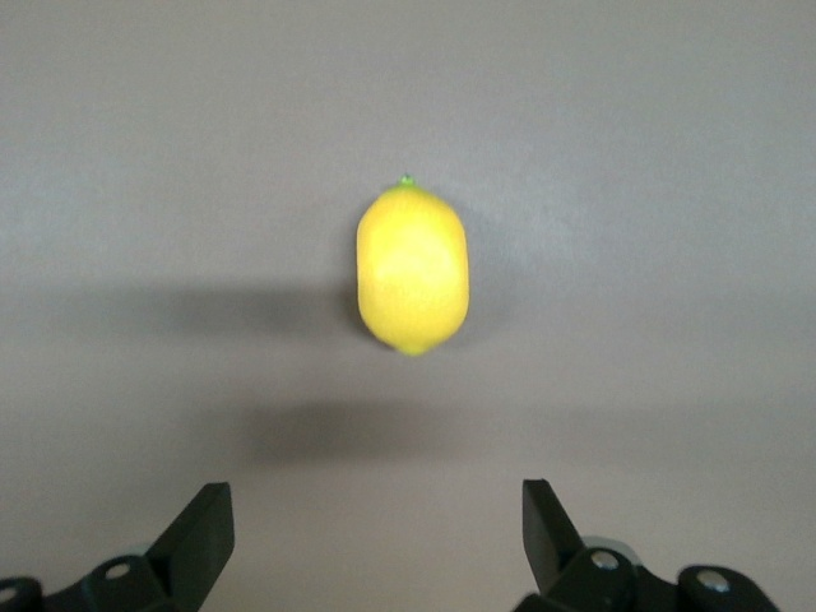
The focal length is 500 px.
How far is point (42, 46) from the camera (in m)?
0.263
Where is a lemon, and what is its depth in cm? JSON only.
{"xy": [412, 245], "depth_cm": 21.8}
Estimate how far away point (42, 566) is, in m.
0.289
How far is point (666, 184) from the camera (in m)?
0.277
